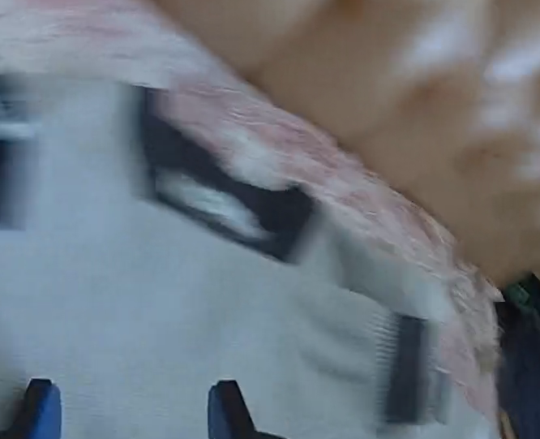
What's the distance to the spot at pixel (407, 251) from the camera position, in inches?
Looks like 18.1 inches.
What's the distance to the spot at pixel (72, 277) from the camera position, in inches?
Looks like 5.9 inches.
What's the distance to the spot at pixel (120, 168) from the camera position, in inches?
Looks like 7.9 inches.
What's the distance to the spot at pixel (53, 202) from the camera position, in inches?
Looks like 6.4 inches.
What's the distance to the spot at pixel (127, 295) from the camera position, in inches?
Looks like 6.5 inches.
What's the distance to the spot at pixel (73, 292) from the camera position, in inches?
Looks like 5.8 inches.
